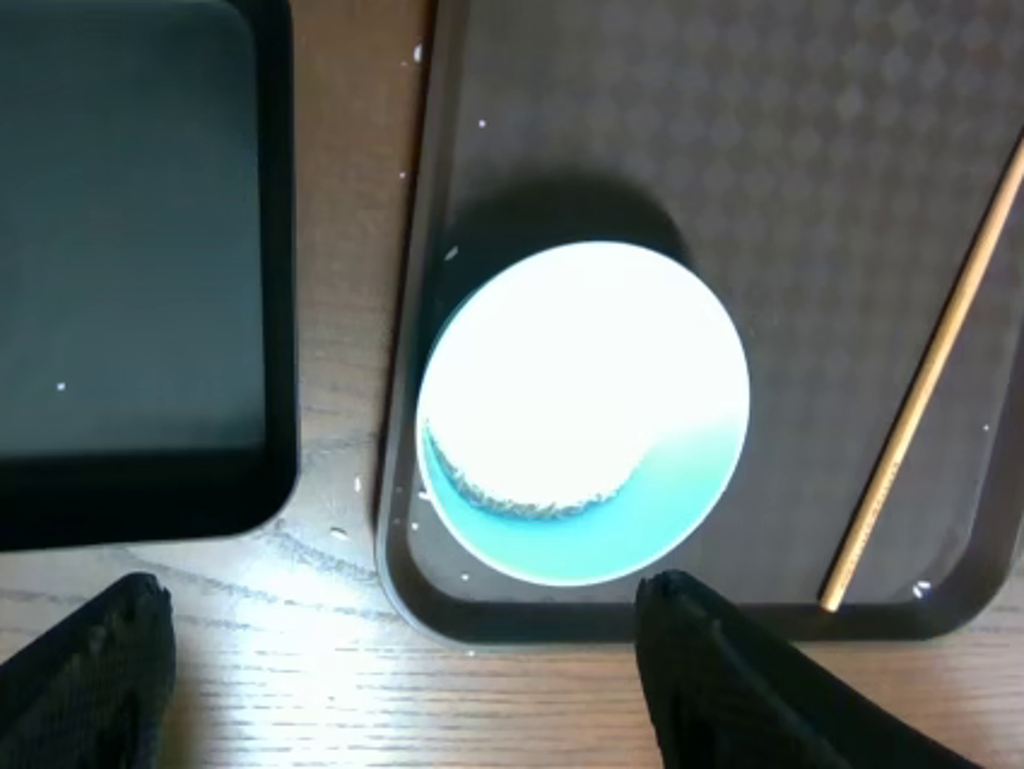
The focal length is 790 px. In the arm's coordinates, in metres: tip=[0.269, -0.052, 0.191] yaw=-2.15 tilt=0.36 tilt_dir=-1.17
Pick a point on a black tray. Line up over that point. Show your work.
Black tray: pixel (738, 78)
Going straight down, the gripper lands at: (287, 357)
Offset right in the image: about 0.176 m
Offset up in the image: about 0.102 m
Image right, in the arm's axes = (cos(yaw), sin(yaw)) = (cos(-2.15), sin(-2.15)) = (-0.547, -0.837)
Image up, in the arm's axes = (-sin(yaw), cos(yaw)) = (0.837, -0.547)
Move = offset right * image right + offset up * image up = 0.176 * (-0.547, -0.837) + 0.102 * (0.837, -0.547) = (-0.011, -0.203) m
New position = tip + move = (0.269, -0.052) + (-0.011, -0.203) = (0.258, -0.255) m
Distance to move = sqrt((-0.011)^2 + (-0.203)^2) = 0.203 m
Lined up before the move (within 0.02 m)? 0.203 >= 0.02, so no
